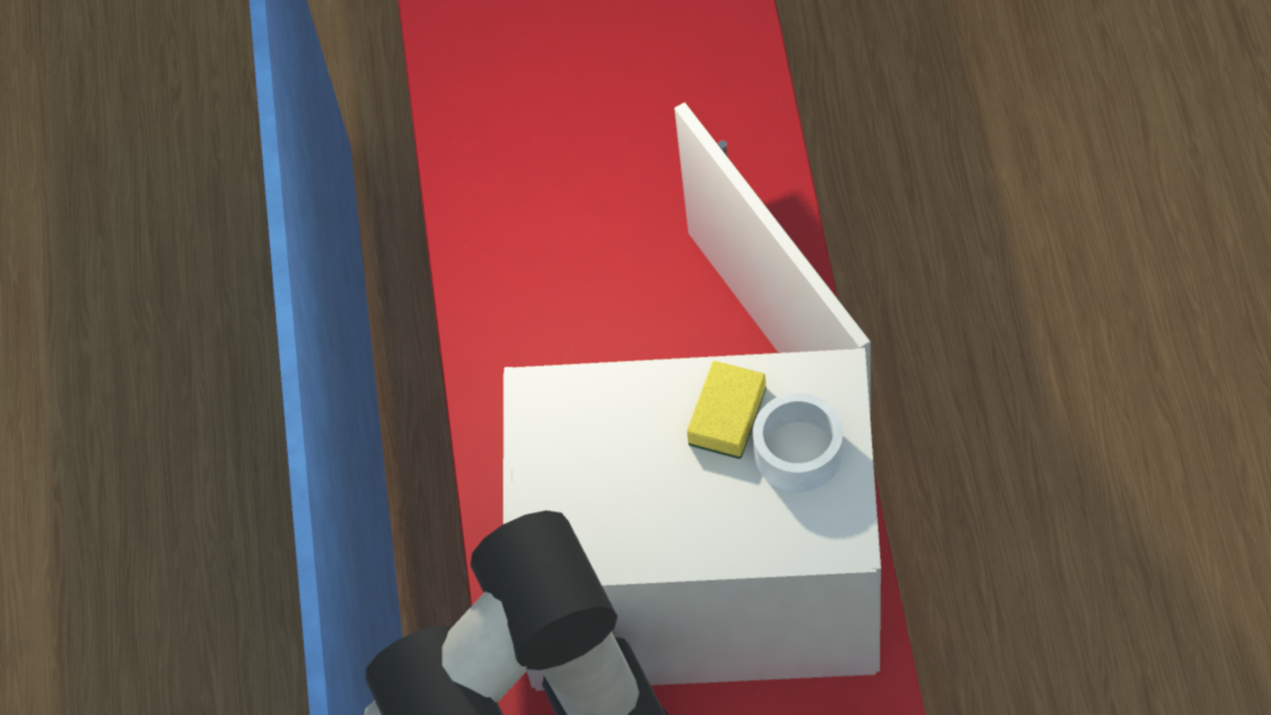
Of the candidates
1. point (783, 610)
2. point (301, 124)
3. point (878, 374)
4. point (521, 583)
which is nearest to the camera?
point (521, 583)

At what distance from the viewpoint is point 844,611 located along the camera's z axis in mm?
2904

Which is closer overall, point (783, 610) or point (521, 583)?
point (521, 583)

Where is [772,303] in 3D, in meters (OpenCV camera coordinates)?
(0.164, -0.065, 3.187)

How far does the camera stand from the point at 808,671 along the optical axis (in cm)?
305.0

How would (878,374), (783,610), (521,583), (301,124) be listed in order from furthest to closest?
(878,374) > (301,124) > (783,610) > (521,583)

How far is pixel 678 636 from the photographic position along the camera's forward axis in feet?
9.691

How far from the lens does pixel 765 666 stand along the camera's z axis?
303.5cm

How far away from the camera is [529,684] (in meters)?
3.088

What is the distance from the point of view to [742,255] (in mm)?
3197

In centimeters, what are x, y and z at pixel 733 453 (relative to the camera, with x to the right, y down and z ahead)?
(10.7, 10.5, 288.5)

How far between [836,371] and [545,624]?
0.568 m

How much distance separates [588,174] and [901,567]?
0.834 m

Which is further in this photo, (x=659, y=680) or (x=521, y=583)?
(x=659, y=680)

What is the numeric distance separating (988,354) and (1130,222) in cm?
32.6

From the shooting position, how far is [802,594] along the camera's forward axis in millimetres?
2863

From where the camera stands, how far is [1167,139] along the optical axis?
4.205 meters

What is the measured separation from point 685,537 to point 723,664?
0.787 ft

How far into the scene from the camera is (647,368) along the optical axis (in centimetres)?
295.9

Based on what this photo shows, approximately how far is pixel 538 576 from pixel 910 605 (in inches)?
54.91

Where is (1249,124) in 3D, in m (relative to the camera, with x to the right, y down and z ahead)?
(0.977, -0.370, 4.207)

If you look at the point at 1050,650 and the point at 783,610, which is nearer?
the point at 783,610

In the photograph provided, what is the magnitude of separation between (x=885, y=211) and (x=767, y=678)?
1290 mm
